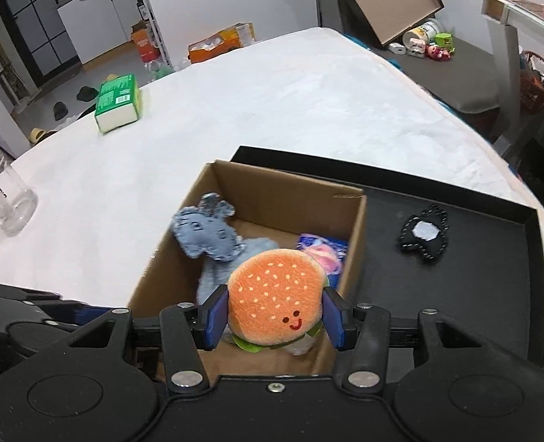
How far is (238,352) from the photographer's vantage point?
26.9 centimetres

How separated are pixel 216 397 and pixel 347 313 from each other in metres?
0.06

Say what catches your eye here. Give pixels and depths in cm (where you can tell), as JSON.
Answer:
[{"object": "glass jar", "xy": [2, 196]}, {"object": "cardboard box", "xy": [288, 184], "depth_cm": 27.1}, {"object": "plush hamburger", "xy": [276, 297], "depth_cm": 12.9}, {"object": "green tissue pack", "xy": [119, 101], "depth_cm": 54.6}, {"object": "black tray", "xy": [490, 277], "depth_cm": 27.4}, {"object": "blue packet", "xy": [329, 252], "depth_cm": 29.2}]

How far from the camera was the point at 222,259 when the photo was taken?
0.25m

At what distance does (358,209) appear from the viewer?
10.15 inches

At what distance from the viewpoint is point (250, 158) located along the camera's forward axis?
0.41 m

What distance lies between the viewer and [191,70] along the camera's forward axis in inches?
25.93

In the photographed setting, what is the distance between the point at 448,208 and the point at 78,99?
7.673 ft

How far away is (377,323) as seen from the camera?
0.08 metres

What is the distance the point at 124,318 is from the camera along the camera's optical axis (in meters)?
0.08

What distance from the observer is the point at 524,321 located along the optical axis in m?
0.24

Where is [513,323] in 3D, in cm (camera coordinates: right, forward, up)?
(26.6, 23.8, -11.4)

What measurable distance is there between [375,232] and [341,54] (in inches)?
18.07

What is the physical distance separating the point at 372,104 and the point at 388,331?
47.5cm

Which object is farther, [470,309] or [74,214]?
[74,214]

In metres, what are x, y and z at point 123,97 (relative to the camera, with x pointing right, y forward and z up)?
(-0.320, 0.552, 0.264)

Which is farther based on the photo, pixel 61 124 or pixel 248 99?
pixel 61 124

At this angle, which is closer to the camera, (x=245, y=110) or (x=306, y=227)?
(x=306, y=227)
